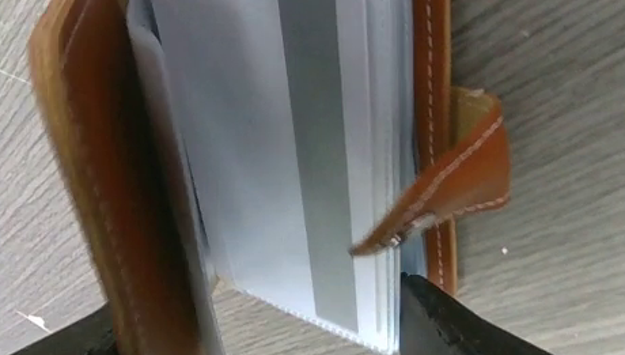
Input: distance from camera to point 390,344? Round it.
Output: It's about 15 cm away.
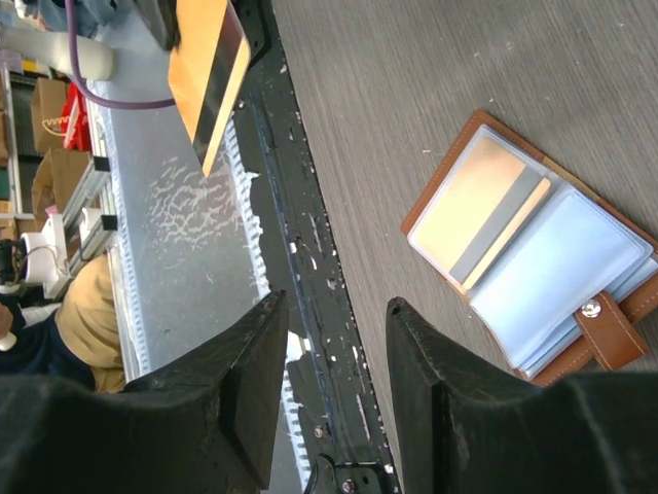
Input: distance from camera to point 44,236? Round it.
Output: It's about 98 cm away.
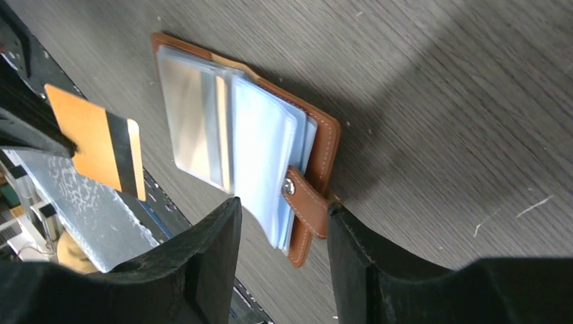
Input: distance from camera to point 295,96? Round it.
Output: It's about 16 cm away.
